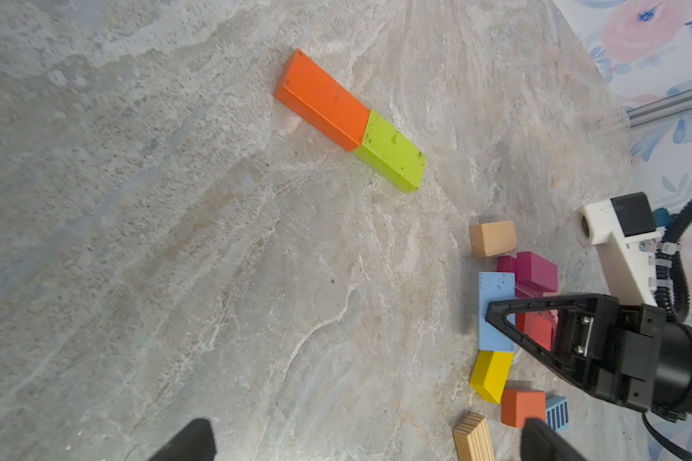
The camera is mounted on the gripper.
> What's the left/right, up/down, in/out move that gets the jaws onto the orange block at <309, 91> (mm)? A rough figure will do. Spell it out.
left thirty-six millimetres, up sixty-nine millimetres, forward one hundred sixty-four millimetres
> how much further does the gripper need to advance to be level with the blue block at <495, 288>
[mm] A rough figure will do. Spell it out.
one hundred ninety millimetres
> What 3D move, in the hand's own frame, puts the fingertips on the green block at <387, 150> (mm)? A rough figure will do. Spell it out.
right fourteen millimetres, up twenty-nine millimetres, forward one hundred eighty-five millimetres
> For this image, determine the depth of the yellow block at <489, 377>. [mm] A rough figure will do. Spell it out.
two hundred ninety-eight millimetres
